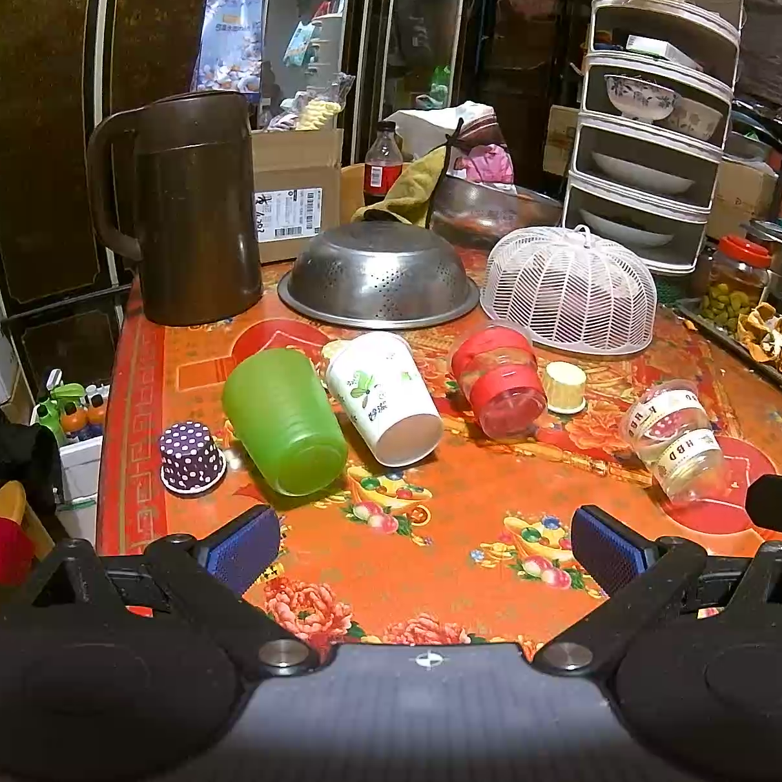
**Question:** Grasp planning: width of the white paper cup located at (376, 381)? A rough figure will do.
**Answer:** Maybe 0.06 metres.

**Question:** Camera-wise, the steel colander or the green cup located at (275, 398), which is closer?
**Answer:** Going with the green cup.

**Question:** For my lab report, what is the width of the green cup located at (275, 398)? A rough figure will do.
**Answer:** Roughly 0.06 metres.

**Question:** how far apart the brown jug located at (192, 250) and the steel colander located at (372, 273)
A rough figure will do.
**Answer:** Around 0.20 metres, point to point.

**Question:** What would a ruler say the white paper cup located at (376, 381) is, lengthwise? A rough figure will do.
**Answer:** I'd put the white paper cup located at (376, 381) at 0.10 metres.

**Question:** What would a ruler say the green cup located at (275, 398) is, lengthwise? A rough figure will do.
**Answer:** 0.10 metres.

